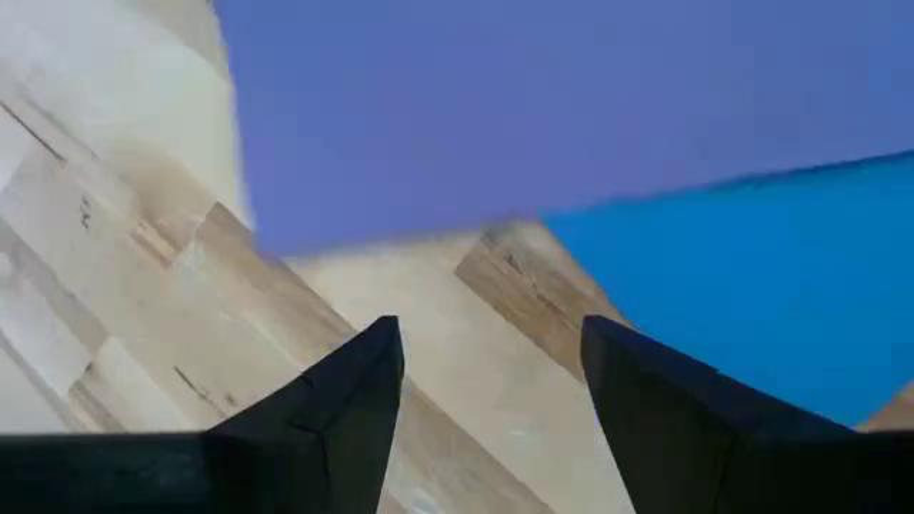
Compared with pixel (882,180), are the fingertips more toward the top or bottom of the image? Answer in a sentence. The fingertips are closer to the bottom edge than pixel (882,180).
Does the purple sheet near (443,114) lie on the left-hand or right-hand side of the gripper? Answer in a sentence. Aligning the TCP with the purple sheet near (443,114) requires a shift to the left.
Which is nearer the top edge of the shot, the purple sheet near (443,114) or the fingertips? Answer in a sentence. The purple sheet near (443,114) is closer to the top edge than the fingertips.
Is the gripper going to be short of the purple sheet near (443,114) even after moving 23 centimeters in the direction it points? no
